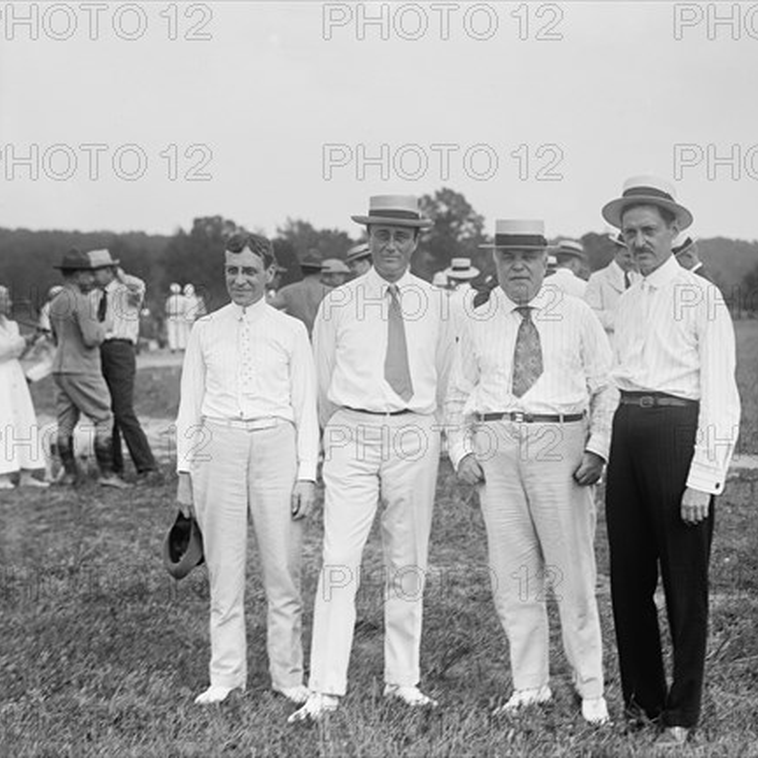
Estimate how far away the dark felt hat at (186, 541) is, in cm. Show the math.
Endpoints: (180, 510), (179, 580)
Actual size ≈ 31.5 cm
Apparent size = √((180 - 179)² + (580 - 510)²) = 70 px
Focal length ≈ 1060 px
Depth = focal length × actual size / apparent size = 1060 × 31.5 / 70 = 477.0 cm
